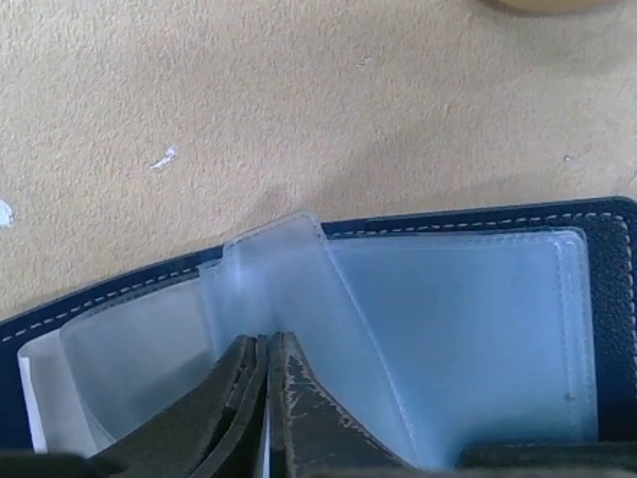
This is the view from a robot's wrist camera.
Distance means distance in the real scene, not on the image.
Distance, point column 569, row 19 to point column 448, row 35?

I'd say 4.1 cm.

Give the 3D distance separating point column 512, row 184 and point column 571, row 127.

I get 2.6 cm.

Let me know whether point column 571, row 127 is farther from the camera than 13 cm. Answer yes or no.

Yes

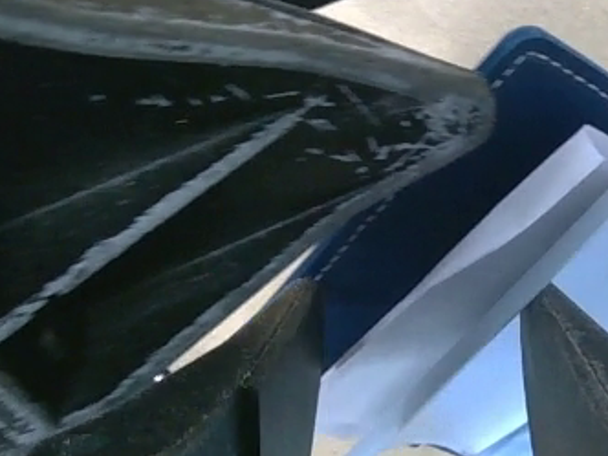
Distance, point column 378, row 143 to point column 195, row 77?

I'd say 3.0 cm.

Give the 3D distance separating point column 403, row 63 and point column 21, row 416.

I get 6.9 cm.

Let me know whether point column 0, row 229 is farther from the camera than 7 cm. Answer yes or no.

Yes

